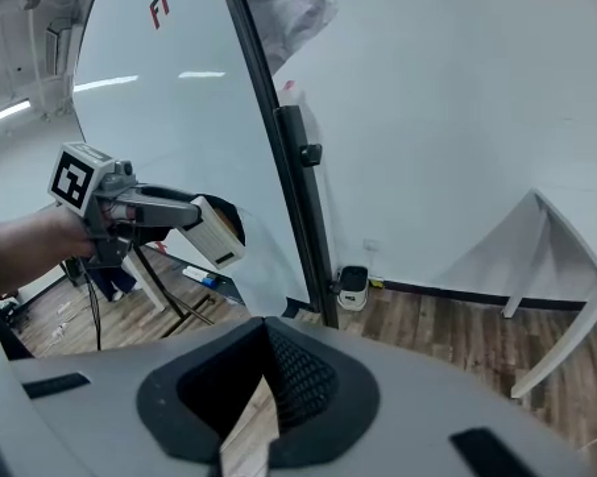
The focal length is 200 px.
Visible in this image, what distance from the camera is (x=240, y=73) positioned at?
183 millimetres

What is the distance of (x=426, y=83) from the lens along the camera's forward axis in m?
0.670

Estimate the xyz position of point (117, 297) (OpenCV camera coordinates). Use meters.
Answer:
(-2.113, 0.762, 1.747)

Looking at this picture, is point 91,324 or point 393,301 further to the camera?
point 91,324

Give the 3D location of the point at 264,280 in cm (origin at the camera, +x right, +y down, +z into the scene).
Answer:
(-5.4, 6.8, 31.4)

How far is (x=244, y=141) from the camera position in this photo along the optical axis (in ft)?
0.782

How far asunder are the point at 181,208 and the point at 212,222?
0.048 m

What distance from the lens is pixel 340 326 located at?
120.9cm

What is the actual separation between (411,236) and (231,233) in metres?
1.111

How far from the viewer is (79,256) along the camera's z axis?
17.4 cm

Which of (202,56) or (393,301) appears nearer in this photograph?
(202,56)

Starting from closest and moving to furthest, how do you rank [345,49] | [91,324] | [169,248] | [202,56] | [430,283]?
[202,56], [169,248], [345,49], [430,283], [91,324]

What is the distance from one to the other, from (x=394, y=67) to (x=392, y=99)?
0.145m

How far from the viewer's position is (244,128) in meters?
0.226

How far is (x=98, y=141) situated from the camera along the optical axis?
521 mm

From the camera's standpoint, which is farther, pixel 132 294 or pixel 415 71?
pixel 132 294

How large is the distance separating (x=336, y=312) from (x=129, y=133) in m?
0.655

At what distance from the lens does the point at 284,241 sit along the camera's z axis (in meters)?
0.309

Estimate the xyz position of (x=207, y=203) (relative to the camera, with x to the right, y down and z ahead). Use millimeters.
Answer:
(-118, -45, 238)

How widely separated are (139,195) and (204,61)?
0.662 ft

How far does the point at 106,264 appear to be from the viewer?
19.3 centimetres

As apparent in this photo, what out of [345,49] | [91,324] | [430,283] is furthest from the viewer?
[91,324]

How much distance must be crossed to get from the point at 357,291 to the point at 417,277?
1.329 ft
